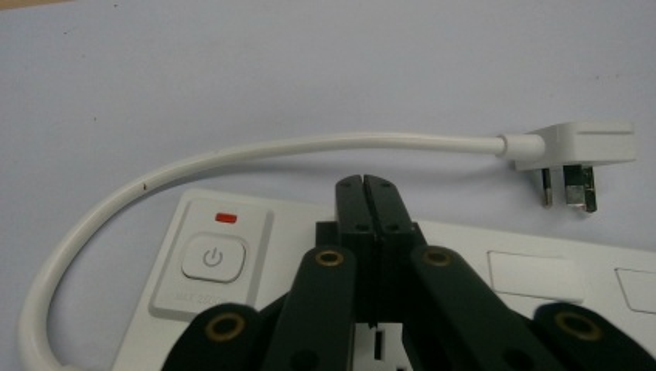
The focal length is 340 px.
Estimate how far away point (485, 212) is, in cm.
15.0
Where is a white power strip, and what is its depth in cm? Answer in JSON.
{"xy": [240, 237], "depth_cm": 10.7}
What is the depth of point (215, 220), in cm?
10.9
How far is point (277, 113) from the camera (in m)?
0.171
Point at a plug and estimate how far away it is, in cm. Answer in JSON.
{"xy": [584, 144], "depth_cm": 13.1}
